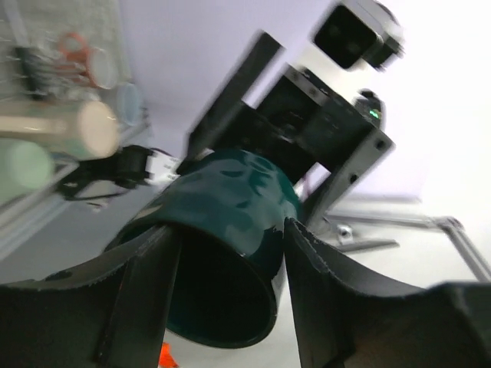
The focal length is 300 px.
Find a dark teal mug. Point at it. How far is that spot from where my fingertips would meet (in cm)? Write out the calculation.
Where the fingertips would meet: pixel (232, 221), depth ≈ 14.9 cm
Dark teal mug: pixel (229, 206), depth ≈ 14.0 cm
Forward = object depth - fingertip depth = 14.0 - 14.9 = -0.9 cm
Right of the fingertips ≈ -0.1 cm
Down from the fingertips ≈ -0.8 cm
Total distance = √(forward² + right² + down²) = √((-0.9)² + (-0.1)² + (-0.8)²) = 1.2 cm
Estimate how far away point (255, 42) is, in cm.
21.3
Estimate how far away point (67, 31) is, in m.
0.564
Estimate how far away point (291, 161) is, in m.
0.263
